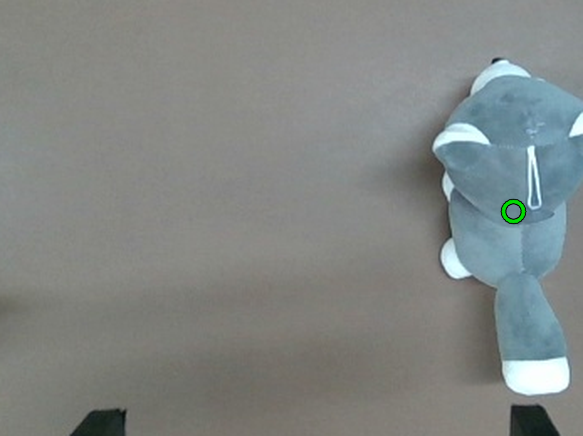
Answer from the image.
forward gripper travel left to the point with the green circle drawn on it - 13.3 inches
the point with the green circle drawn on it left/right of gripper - Right
